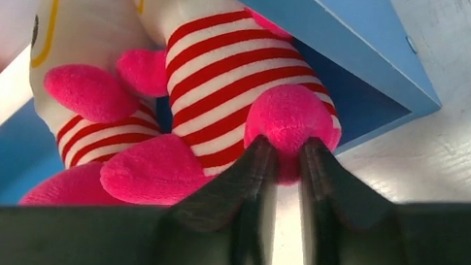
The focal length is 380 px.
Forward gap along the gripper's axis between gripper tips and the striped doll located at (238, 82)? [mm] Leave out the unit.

32

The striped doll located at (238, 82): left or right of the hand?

left

